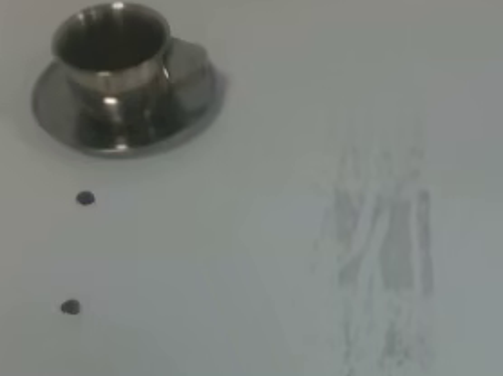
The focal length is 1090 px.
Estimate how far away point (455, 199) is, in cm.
50.9
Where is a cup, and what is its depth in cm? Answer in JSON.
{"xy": [113, 46], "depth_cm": 55.4}
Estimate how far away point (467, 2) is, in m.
0.613
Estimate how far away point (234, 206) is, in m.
0.513
